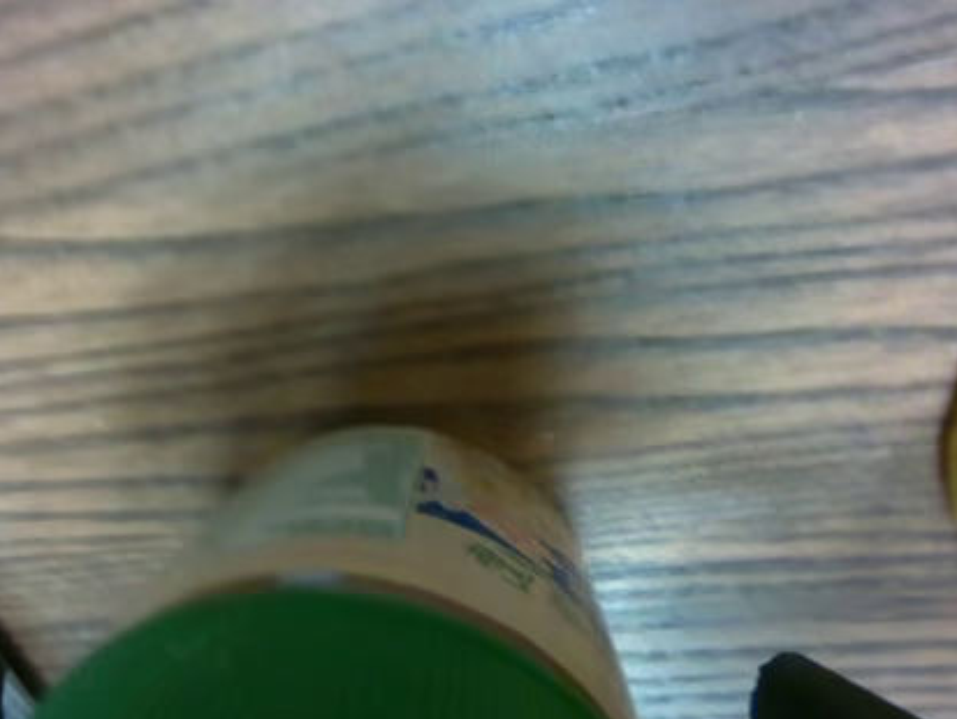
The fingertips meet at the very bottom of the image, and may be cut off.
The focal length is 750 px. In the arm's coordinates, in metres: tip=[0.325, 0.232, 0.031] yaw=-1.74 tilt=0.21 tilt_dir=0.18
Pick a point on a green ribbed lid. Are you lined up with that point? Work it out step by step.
Green ribbed lid: at (295, 708)
Where the gripper would land: (415, 564)
Offset right in the picture ~ -0.004 m
Offset up in the picture ~ 0.024 m (measured parallel to the ground, though from here the point appears below the landing spot)
Picture right, in the arm's axes = (cos(yaw), sin(yaw)) = (cos(-1.74), sin(-1.74)) = (-0.168, -0.986)
Picture up, in the arm's axes = (-sin(yaw), cos(yaw)) = (0.986, -0.168)
Move = offset right * picture right + offset up * picture up = -0.004 * (-0.168, -0.986) + 0.024 * (0.986, -0.168) = (0.024, 0.000) m
Target = tip + move = (0.325, 0.232) + (0.024, 0.000) = (0.349, 0.232) m
Distance to move = sqrt(0.024**2 + 0.000**2) = 0.024 m
Lined up (within 0.02 m)? 0.024 >= 0.02, so no
